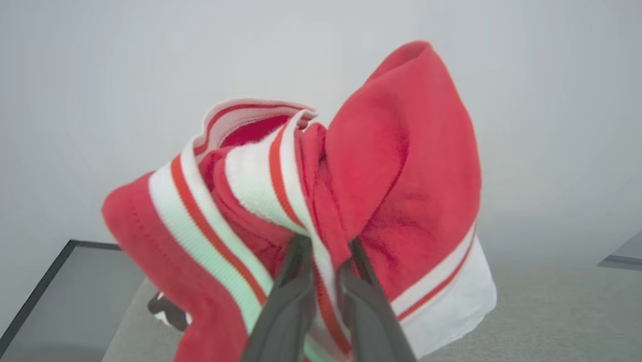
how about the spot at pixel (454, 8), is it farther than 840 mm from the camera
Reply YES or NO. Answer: NO
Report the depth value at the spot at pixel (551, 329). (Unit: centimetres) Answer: 34.4 cm
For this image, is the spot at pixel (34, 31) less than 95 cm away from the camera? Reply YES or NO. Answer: YES
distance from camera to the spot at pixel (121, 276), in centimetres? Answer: 78.5 cm
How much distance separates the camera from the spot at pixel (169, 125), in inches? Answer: 20.6 in
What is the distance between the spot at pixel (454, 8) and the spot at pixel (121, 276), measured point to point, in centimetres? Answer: 90.9 cm
